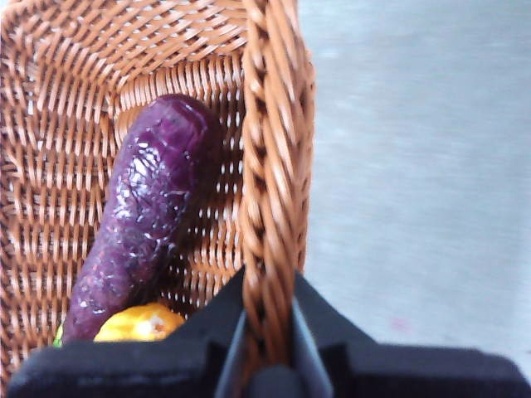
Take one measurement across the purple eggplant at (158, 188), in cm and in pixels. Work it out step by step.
Physical size ≈ 10.7 cm
Edges: (109, 317), (193, 98)
Size in pixels = √((193 - 109)² + (317 - 98)²) = 235 px
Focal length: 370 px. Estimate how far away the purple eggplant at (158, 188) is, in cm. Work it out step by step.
Distance = focal length × physical size / size in pixels = 370 × 10.7 / 235 = 16.8 cm
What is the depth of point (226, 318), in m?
0.09
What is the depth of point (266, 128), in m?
0.09
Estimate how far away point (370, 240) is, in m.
0.32
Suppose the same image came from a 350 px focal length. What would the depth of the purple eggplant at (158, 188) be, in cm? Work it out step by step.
Distance = focal length × physical size / size in pixels = 350 × 10.7 / 235 = 15.9 cm
